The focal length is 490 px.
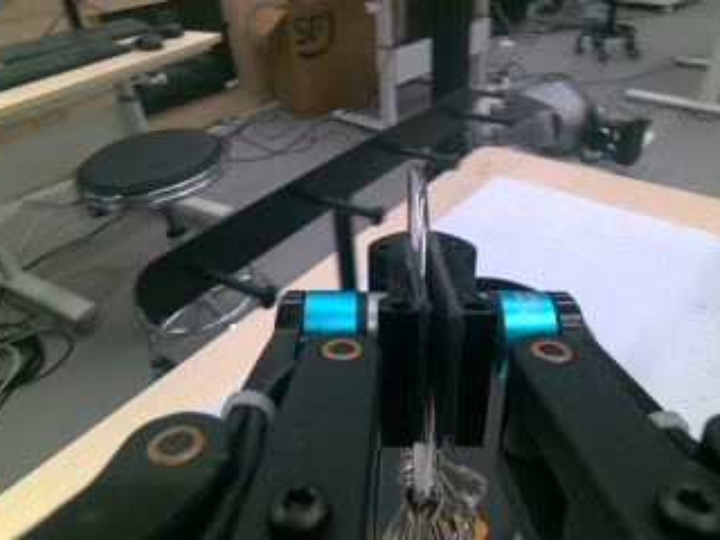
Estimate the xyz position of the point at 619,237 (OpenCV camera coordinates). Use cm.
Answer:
(26.5, -3.3, 48.9)

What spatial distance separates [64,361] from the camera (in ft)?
4.291

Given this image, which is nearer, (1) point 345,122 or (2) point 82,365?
(2) point 82,365

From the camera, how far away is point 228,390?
385 mm

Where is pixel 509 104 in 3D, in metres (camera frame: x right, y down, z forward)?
(0.613, -0.678, 1.979)

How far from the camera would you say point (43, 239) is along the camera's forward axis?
180.5 cm

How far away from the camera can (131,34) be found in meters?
1.400

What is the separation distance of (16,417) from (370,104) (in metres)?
2.055

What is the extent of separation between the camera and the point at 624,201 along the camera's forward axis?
0.561 metres

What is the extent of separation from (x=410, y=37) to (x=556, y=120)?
76.8 cm

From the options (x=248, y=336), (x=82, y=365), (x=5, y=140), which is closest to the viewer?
(x=248, y=336)

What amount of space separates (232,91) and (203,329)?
1697 millimetres

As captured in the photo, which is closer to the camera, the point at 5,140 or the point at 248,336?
the point at 248,336

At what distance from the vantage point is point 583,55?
298.4cm

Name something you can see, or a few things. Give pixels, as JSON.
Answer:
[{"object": "ring", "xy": [417, 221]}]

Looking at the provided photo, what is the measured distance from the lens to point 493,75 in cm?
274.6

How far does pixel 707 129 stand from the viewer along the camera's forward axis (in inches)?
81.52

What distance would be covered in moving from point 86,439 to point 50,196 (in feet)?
6.812
